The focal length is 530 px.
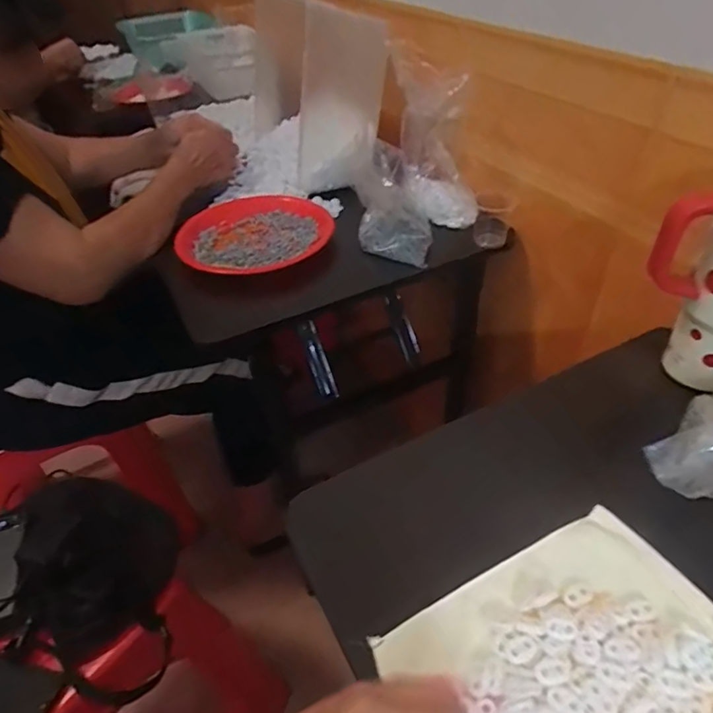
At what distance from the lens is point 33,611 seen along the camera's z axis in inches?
26.48

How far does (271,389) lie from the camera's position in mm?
1076

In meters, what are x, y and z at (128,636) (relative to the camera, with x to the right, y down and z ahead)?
(-0.288, 0.354, 0.670)

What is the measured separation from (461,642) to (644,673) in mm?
116

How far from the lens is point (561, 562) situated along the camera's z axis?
1.335 feet

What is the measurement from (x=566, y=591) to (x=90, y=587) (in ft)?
1.976

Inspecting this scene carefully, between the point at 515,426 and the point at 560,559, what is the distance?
0.594ft

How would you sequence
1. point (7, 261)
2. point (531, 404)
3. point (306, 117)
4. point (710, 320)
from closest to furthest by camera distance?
point (710, 320) < point (531, 404) < point (7, 261) < point (306, 117)

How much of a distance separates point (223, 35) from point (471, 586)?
1.872m

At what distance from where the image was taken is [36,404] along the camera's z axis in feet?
2.816

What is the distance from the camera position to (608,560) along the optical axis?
1.333 feet

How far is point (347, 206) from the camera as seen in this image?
924 millimetres

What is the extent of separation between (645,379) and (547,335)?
291mm

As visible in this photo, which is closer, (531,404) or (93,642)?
(531,404)

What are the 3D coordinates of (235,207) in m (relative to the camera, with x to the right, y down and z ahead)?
(-0.208, -0.256, 0.911)

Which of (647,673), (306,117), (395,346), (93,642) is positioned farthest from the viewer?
(395,346)

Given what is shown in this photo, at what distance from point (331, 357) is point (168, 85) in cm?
103.6

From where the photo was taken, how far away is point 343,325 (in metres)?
0.958

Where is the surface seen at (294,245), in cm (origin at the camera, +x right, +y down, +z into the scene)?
(-9.8, -17.4, 82.8)

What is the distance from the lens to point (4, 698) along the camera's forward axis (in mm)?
623

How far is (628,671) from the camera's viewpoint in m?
0.342

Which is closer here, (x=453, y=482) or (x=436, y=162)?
(x=453, y=482)

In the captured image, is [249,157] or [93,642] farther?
[249,157]
